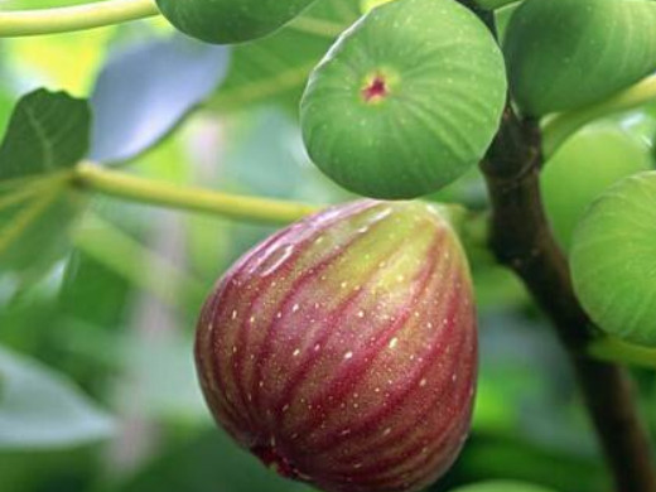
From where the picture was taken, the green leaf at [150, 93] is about 56.3 cm away.
